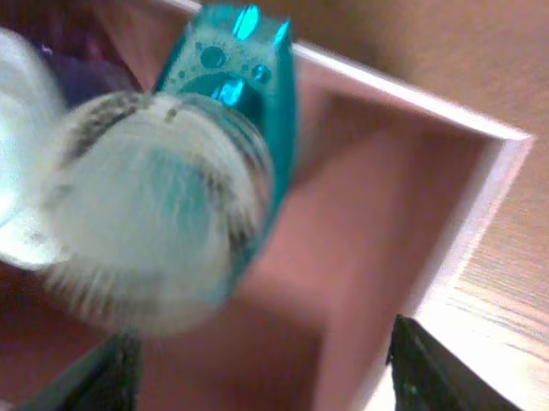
Q1. which one closer to camera, the spot at [468, 86] or the spot at [111, 258]?
A1. spot at [111, 258]

Q2. From the camera's point of view, is the spot at [408, 322] more than 20 cm away?
A2. No.

Q3. How far are the spot at [463, 158] and the spot at [354, 44] from each other? In cm, please. Leave out the unit.
A3. 8.9

